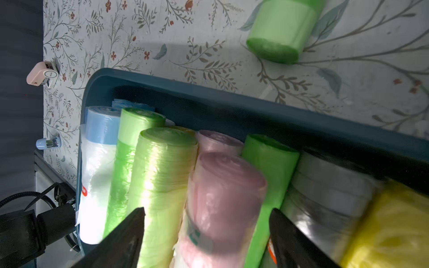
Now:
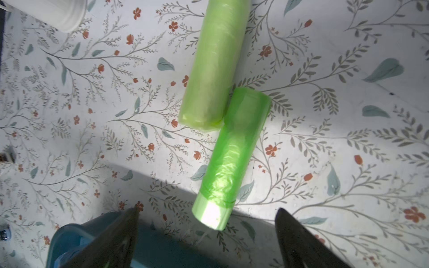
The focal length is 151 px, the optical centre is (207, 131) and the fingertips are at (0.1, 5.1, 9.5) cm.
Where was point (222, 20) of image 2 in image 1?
out of view
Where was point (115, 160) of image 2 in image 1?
[148, 38]
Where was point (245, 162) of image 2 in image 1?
out of view
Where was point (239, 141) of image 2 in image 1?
out of view
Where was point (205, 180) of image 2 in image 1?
out of view
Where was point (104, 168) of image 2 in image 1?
[136, 51]
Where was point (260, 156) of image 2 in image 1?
out of view
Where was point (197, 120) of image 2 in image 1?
out of view
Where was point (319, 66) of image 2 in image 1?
out of view
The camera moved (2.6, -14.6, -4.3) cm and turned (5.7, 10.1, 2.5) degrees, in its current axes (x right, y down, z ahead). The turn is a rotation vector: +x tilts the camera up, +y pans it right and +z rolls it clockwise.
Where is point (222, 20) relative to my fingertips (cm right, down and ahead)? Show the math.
Same point in image 1: out of view, so can't triangulate
Depth by eye ≈ 15.1 cm
Right of the camera ≈ 1.4 cm
Down from the camera ≈ -10.4 cm
Offset = (right, down, depth) - fingertips = (1.4, -10.4, 15.1) - (0.1, 5.1, 9.5) = (1.3, -15.5, 5.6) cm
Would closing now pinch that exact spot? no
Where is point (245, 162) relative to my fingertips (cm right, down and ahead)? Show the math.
Same point in image 1: out of view, so can't triangulate
Depth by eye ≈ 15.8 cm
Right of the camera ≈ 4.0 cm
Down from the camera ≈ 3.0 cm
Offset = (right, down, depth) - fingertips = (4.0, 3.0, 15.8) - (0.1, 5.1, 9.5) = (3.9, -2.1, 6.3) cm
Would closing now pinch that exact spot? no
